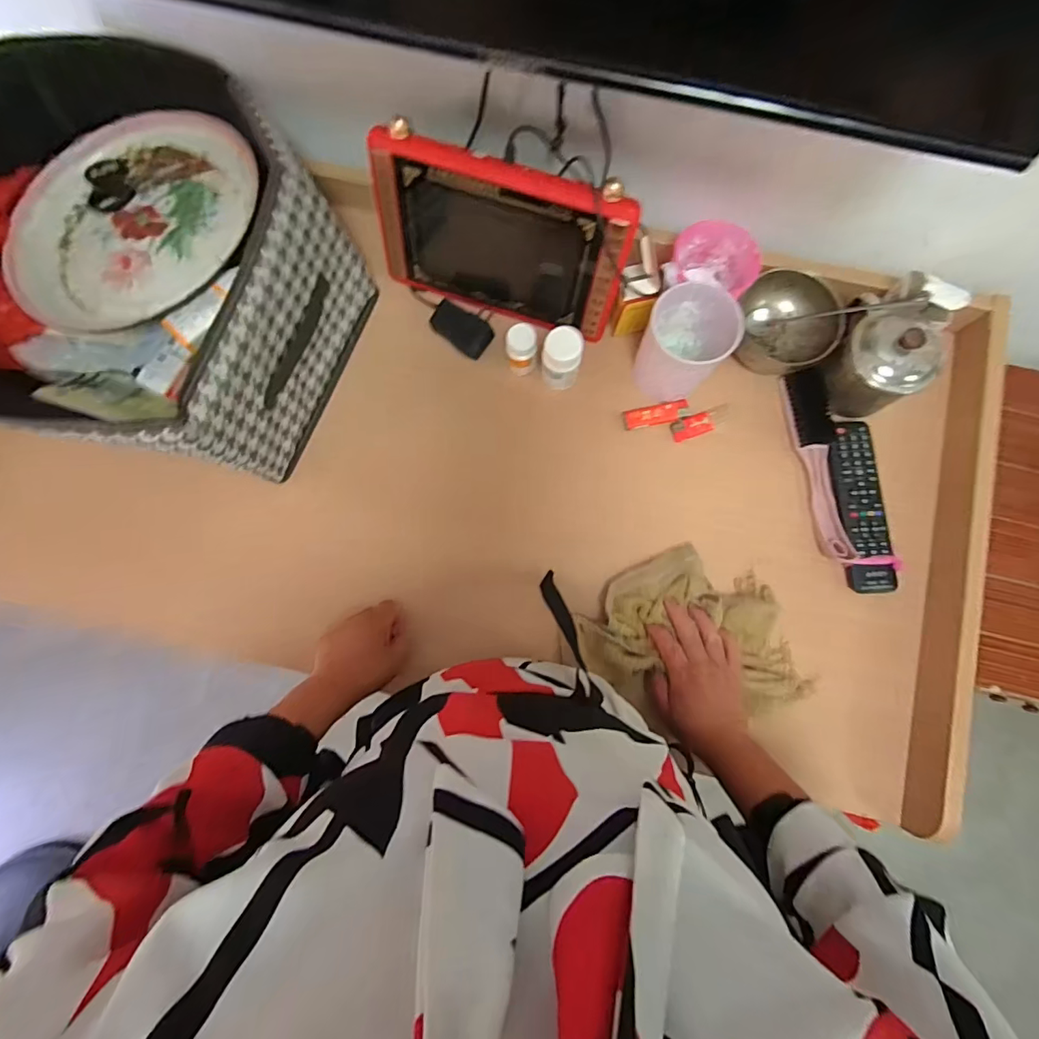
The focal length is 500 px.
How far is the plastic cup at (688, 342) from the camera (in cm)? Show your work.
Endpoints: (688, 282), (688, 398)
True size ≈ 13.0 cm
Size in pixels = 398 - 282 = 116 px
Depth = focal length × true size / size in pixels = 500 × 13.0 / 116 = 56.0 cm
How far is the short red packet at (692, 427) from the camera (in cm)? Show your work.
Endpoints: (671, 433), (713, 420)
True size ≈ 5.3 cm
Size in pixels = √((713 - 671)² + (433 - 420)²) = 44 px
Depth = focal length × true size / size in pixels = 500 × 5.3 / 44 = 60.2 cm
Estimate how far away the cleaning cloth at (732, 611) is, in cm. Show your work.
Endpoints: (578, 640), (786, 641)
True size ≈ 22.7 cm
Size in pixels = √((786 - 578)² + (641 - 640)²) = 208 px
Depth = focal length × true size / size in pixels = 500 × 22.7 / 208 = 54.6 cm
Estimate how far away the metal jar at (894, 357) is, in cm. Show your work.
Endpoints: (825, 363), (945, 363)
True size ≈ 12.9 cm
Size in pixels = 945 - 825 = 120 px
Depth = focal length × true size / size in pixels = 500 × 12.9 / 120 = 53.8 cm
